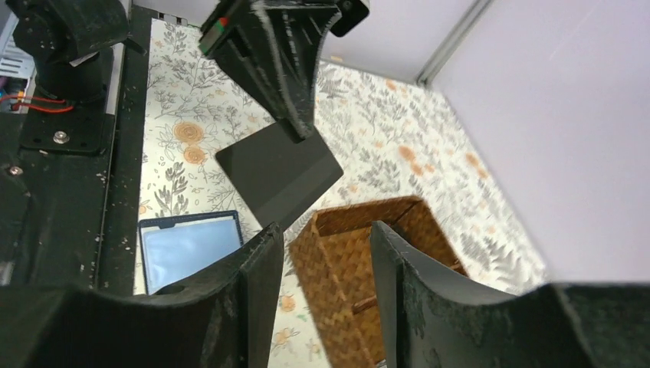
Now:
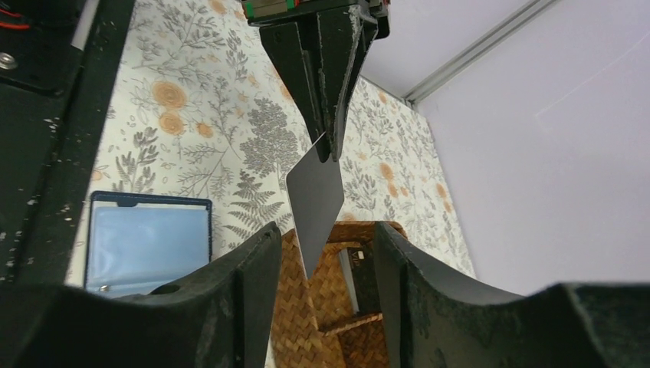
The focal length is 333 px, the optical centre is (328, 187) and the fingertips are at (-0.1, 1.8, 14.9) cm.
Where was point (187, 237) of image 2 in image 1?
[221, 244]
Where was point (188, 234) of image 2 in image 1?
[222, 242]
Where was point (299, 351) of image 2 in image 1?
[336, 325]
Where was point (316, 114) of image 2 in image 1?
[272, 104]
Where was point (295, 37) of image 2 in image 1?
[233, 51]
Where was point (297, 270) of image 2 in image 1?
[319, 253]
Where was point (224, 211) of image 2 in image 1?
[252, 219]
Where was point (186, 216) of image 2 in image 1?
[217, 227]
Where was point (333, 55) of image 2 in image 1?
[259, 50]
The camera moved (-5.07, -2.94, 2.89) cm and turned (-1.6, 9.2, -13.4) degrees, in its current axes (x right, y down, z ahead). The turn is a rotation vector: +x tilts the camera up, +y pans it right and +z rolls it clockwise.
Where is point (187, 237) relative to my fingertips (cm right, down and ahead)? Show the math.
Same point in image 1: (221, 244)
Lens distortion: small
With the camera's turn undone = (221, 244) rotated by (1.6, -9.2, 13.4) degrees = (149, 204)
Disparity in x = 149 − 187 = -38 px
Pixels from centre = 149 − 328 = -179 px
Depth = (focal length × move right − pixels from centre × move ahead) / disparity = (333 × (-5.07) − (-179) × 2.89) / (-38) = (-1688.31 − (-517.31)) / (-38) = -1171 / (-38) = 30.8 cm
Right of the camera = (x − centre x) × depth / focal length = (187 − 328) × 30.8 / 333 = -13.0 cm
Down from the camera = (y − centre y) × depth / focal length = (237 − 187) × 30.8 / 333 = 4.6 cm
From the fingertips = (right, down, depth) − fingertips = (-13.0, 4.6, 30.8) − (-0.1, 1.8, 14.9) = (-12.9, 2.8, 15.9) cm
Would closing now pinch that exact spot? no
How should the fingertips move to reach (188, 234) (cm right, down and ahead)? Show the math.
Same point in image 1: (222, 242)
Lens distortion: small
With the camera's turn undone = (222, 242) rotated by (1.6, -9.2, 13.4) degrees = (151, 202)
Disparity in x = 151 − 188 = -37 px
Pixels from centre = 151 − 328 = -177 px
Depth = (focal length × move right − pixels from centre × move ahead) / disparity = (333 × (-5.07) − (-177) × 2.89) / (-37) = (-1688.31 − (-511.53)) / (-37) = -1176.78 / (-37) = 31.8 cm
Right of the camera = (x − centre x) × depth / focal length = (188 − 328) × 31.8 / 333 = -13.4 cm
Down from the camera = (y − centre y) × depth / focal length = (234 − 187) × 31.8 / 333 = 4.5 cm
From the fingertips = (right, down, depth) − fingertips = (-13.4, 4.5, 31.8) − (-0.1, 1.8, 14.9) = (-13.3, 2.7, 16.9) cm
Would closing now pinch that exact spot? no
